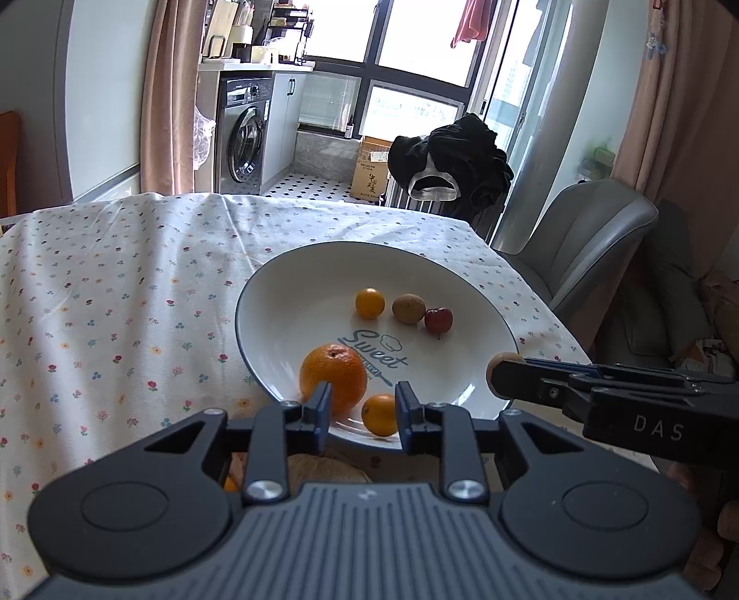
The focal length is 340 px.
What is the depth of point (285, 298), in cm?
26.1
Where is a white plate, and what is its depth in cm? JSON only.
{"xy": [296, 305], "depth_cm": 26.7}
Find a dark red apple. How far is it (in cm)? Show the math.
Location: (437, 319)
Endpoints: (424, 322), (452, 322)
Size in the image = 452 - 424 = 28 px
True size ≈ 2.4 cm
Depth = focal length * true size / size in the image = 340 * 2.4 / 28 = 29.1 cm
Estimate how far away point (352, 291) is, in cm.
30.0
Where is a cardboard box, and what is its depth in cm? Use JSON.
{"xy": [370, 173], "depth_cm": 230.7}
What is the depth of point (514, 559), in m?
0.04
